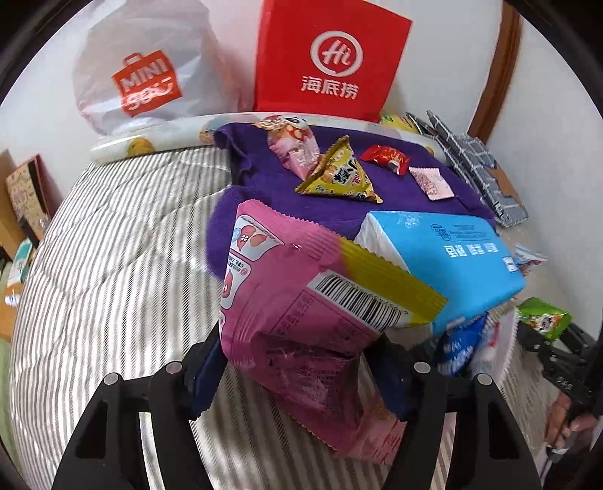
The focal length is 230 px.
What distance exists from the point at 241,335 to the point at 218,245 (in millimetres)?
82

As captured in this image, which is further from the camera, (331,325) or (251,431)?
(251,431)

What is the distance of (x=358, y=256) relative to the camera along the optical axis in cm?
7.9

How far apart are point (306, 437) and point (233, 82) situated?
431mm

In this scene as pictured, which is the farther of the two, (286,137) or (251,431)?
(286,137)

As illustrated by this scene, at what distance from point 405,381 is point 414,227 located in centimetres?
9.9

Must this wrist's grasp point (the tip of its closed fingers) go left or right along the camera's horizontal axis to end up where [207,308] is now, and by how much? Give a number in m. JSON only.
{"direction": "left", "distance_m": 0.059}

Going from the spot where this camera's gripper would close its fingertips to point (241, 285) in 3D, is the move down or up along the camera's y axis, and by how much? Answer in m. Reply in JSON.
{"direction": "up", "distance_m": 0.026}

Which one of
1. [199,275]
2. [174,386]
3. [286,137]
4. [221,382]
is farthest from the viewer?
[286,137]

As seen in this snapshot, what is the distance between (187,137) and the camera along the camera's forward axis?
0.250 metres

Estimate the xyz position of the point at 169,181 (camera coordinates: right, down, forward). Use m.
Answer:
(-0.145, -0.091, 0.222)

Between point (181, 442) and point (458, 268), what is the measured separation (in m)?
0.156

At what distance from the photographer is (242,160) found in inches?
8.92

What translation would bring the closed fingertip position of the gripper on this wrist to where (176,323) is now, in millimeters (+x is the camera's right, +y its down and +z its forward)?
(-78, 5, 1)

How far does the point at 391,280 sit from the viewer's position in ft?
0.250

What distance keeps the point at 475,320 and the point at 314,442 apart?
0.127 meters

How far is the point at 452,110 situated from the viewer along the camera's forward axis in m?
0.461

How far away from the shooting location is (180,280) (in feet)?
0.499

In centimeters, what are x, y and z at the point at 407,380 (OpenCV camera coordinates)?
(3.8, 4.1, 6.6)

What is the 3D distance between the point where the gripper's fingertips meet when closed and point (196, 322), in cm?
6.5

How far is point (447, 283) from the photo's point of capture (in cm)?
11.0

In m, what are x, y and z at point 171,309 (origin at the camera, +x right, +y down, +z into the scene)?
(-0.085, 0.032, 0.137)

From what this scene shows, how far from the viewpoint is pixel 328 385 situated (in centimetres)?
8.6

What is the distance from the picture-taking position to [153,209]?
19.2cm

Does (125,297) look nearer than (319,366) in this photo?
No

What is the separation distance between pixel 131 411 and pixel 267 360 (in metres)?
0.058

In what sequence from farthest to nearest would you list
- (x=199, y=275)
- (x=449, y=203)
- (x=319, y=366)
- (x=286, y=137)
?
(x=449, y=203)
(x=286, y=137)
(x=199, y=275)
(x=319, y=366)
